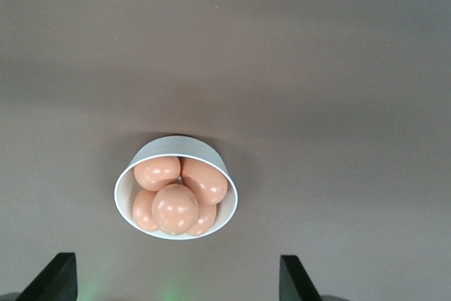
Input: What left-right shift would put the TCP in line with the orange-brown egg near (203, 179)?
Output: Estimate: 1.2cm to the right.
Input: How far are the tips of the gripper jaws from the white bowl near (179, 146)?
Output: About 15.8cm.
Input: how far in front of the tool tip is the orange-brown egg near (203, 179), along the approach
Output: Roughly 15.0cm.
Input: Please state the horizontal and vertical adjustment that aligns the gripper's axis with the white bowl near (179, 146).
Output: Move the gripper 1.0cm to the left and 3.3cm up.
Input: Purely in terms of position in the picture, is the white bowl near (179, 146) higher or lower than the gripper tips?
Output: In the picture, the white bowl near (179, 146) appears higher than the gripper tips.
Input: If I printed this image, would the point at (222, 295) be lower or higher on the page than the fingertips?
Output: In the image, the point at (222, 295) appears lower than the fingertips.
